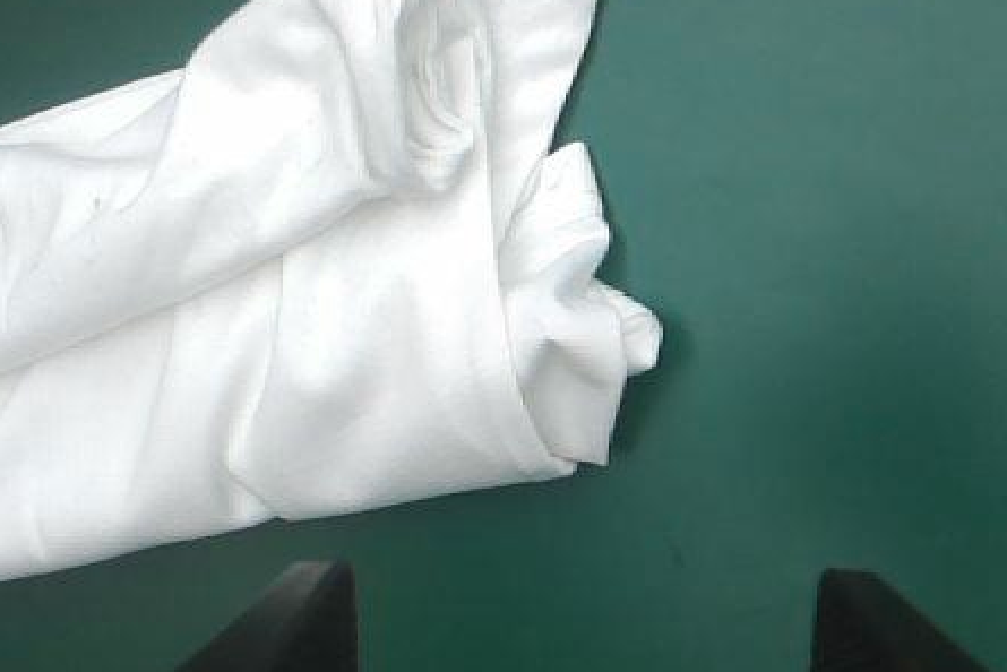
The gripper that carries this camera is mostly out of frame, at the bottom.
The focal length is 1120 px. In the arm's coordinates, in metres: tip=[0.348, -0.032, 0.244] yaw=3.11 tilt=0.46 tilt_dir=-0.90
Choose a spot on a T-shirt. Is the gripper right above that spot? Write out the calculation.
T-shirt: at (304, 270)
Spot straight below the gripper: (773, 475)
Error right in the image ≈ -0.113 m
Error up in the image ≈ 0.048 m
Image right, in the arm's axes = (cos(yaw), sin(yaw)) = (cos(3.11), sin(3.11)) = (-1.000, 0.032)
Image up, in the arm's axes = (-sin(yaw), cos(yaw)) = (-0.032, -1.000)
Move = error right × image right + error up × image up = -0.113 × (-1.000, 0.032) + 0.048 × (-0.032, -1.000) = (0.111, -0.052) m
Target = tip + move = (0.348, -0.032) + (0.111, -0.052) = (0.459, -0.084) m
Length of the move = √(0.111² + (-0.052)²) = 0.123 m
Lined up (within 0.02 m)? 0.123 ≥ 0.02, so no
